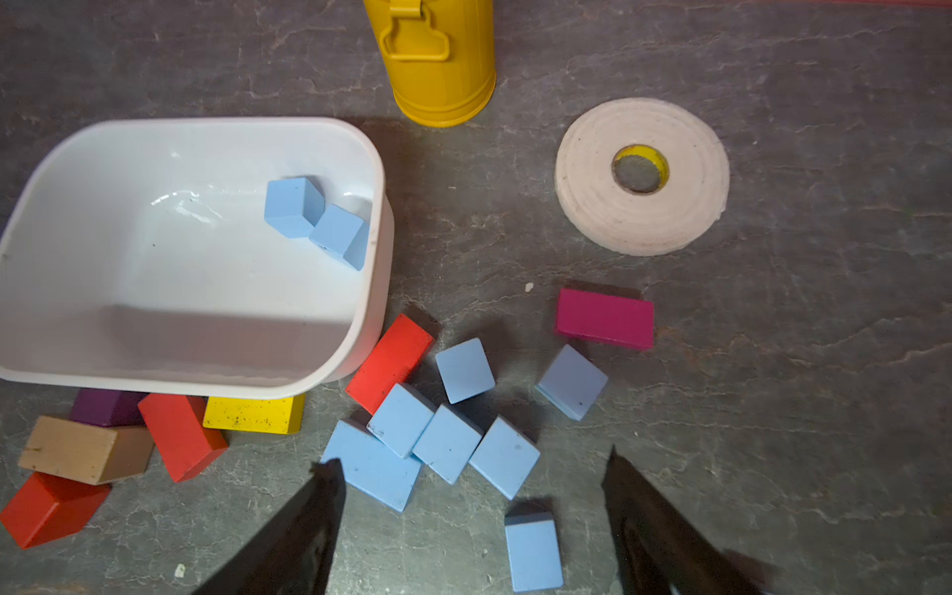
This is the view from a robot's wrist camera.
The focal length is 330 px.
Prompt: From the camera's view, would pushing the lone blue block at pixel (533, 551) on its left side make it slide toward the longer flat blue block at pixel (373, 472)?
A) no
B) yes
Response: A) no

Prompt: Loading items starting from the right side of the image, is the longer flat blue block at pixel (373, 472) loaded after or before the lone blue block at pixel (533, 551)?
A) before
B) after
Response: B) after

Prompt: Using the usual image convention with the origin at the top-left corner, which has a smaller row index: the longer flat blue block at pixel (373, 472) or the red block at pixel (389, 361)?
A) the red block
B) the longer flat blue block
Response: A) the red block

